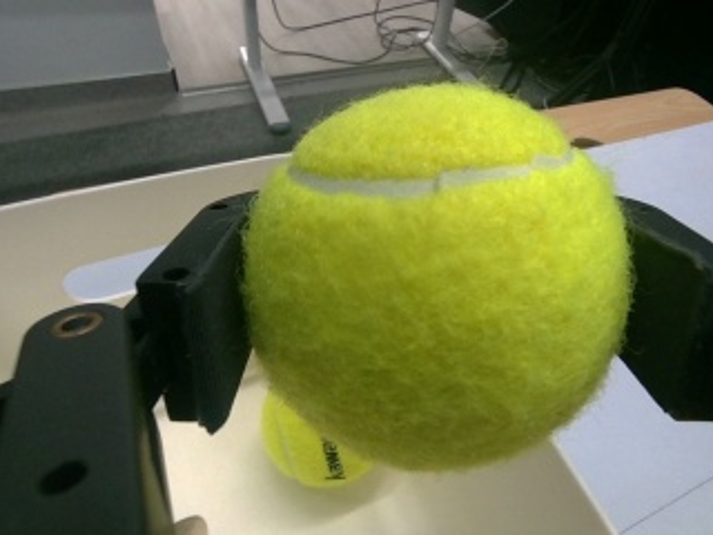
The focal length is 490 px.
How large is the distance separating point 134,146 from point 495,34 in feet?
5.577

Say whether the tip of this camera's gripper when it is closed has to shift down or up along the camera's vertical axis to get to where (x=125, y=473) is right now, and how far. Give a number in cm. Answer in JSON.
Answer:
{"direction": "down", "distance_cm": 2.6}

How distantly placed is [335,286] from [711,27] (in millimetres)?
1639

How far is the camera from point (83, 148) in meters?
1.498

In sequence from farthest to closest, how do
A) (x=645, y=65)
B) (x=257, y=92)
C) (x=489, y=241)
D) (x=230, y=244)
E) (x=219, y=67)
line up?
(x=219, y=67) > (x=257, y=92) > (x=645, y=65) > (x=230, y=244) > (x=489, y=241)

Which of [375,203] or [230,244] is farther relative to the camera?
[230,244]

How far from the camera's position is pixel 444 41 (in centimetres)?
200.4

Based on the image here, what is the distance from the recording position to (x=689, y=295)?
75mm

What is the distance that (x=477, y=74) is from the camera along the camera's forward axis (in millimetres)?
1998

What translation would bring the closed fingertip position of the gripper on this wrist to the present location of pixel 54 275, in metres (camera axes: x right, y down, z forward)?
(-0.139, 0.008, 0.105)

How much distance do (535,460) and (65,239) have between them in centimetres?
19.8

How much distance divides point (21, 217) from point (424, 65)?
205.8 centimetres

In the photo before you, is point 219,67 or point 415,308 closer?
point 415,308

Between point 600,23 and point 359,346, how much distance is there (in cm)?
189.6

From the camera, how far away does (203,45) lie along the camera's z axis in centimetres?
194.3

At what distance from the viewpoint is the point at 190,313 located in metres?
0.077

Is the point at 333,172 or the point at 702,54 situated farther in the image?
the point at 702,54

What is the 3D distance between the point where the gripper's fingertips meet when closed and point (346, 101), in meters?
1.793

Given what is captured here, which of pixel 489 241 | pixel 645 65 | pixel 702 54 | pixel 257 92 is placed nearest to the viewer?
pixel 489 241

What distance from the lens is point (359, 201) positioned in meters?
0.070

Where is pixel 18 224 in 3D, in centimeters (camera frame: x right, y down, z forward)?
(-12.8, -1.6, 19.3)

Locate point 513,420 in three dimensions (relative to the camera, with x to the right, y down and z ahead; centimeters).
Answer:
(2.4, 2.4, 7.3)

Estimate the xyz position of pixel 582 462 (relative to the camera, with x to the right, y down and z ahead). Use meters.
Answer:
(0.135, 0.117, 0.278)

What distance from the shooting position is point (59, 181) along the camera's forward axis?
140.7 centimetres

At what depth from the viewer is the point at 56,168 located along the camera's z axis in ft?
4.721

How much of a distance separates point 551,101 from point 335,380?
1.751 metres

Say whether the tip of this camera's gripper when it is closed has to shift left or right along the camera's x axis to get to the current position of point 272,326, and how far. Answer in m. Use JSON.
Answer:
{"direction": "left", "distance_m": 0.027}
